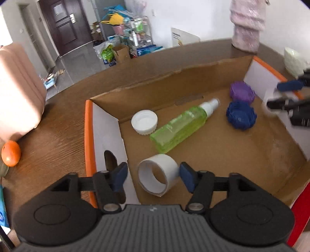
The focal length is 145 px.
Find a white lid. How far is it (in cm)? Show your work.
Location: (144, 122)
Edges: (133, 128), (157, 116)
Span in the image = sqrt((157 - 133)^2 + (128 - 116)^2) = 27 px
Actual span ≈ 4.0 cm
Depth = focal length * actual span / span in the image = 145 * 4.0 / 27 = 21.5 cm
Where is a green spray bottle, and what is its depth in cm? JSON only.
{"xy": [180, 126], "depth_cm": 18.8}
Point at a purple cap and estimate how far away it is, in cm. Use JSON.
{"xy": [242, 90], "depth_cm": 22.5}
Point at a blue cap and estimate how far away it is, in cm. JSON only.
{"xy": [241, 115], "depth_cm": 19.8}
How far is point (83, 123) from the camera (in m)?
0.26
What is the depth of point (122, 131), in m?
0.23
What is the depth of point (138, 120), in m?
0.22
